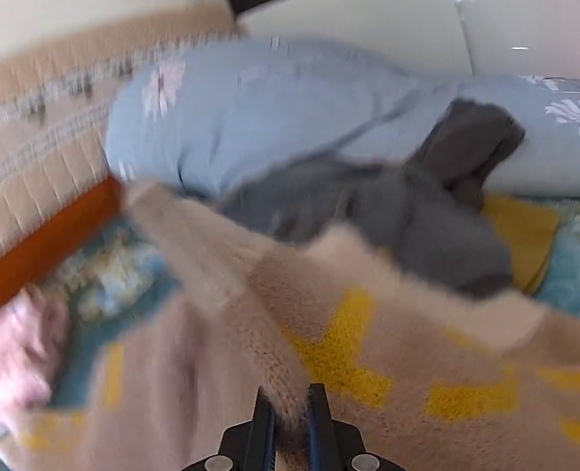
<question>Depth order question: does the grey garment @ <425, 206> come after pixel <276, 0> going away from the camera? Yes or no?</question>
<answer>no</answer>
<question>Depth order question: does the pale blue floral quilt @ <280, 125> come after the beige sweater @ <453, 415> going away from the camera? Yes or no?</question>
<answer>yes</answer>
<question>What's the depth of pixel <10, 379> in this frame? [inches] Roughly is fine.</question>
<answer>Approximately 13 in.</answer>
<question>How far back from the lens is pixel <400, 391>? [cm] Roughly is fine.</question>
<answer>Looks like 12 cm.</answer>
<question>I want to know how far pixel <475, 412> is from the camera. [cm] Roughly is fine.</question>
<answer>About 11 cm from the camera.</answer>
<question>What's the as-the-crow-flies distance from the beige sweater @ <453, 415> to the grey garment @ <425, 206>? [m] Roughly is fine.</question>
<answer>That's roughly 0.19 m.</answer>
